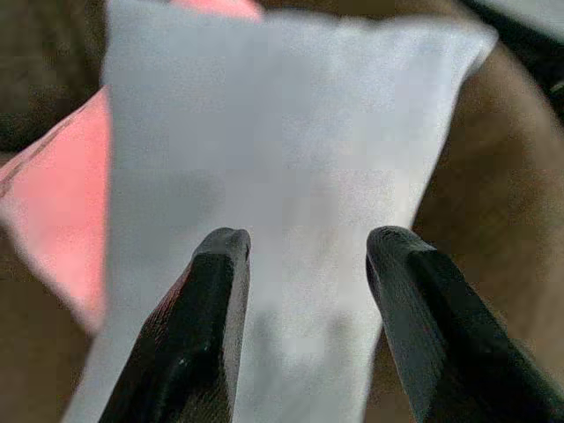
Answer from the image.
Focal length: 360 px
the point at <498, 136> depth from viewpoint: 36.5 centimetres
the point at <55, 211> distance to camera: 36.0 centimetres
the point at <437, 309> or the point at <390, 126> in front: the point at <437, 309>
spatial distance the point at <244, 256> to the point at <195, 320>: 3.0 centimetres
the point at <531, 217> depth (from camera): 32.9 centimetres
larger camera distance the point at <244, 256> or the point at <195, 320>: the point at <244, 256>
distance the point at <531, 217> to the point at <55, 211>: 46.0 centimetres
